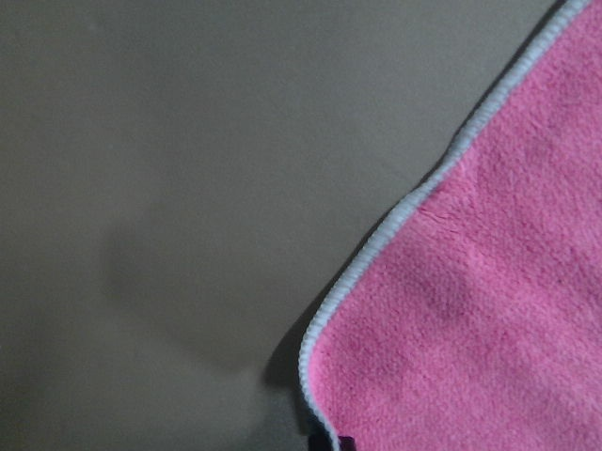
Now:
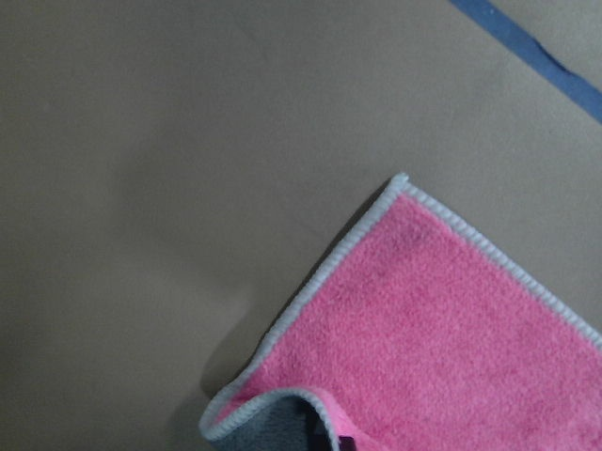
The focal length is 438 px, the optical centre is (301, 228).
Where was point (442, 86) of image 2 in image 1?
out of view
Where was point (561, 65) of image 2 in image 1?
out of view
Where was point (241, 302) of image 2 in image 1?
[307, 244]
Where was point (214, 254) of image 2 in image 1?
[279, 187]
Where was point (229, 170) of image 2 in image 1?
[300, 89]
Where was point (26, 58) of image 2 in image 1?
out of view
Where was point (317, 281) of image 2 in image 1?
[398, 221]
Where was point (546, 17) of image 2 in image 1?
out of view
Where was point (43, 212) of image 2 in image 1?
[85, 134]
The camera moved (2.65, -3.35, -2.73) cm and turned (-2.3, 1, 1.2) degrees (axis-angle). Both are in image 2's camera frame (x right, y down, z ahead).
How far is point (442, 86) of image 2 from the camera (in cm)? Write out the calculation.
Match in image 1: out of view, so can't triangulate
Depth by eye ≈ 18.6 cm
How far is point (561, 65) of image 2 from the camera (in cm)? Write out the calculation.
Match in image 1: out of view, so can't triangulate
Depth by eye ≈ 18.5 cm
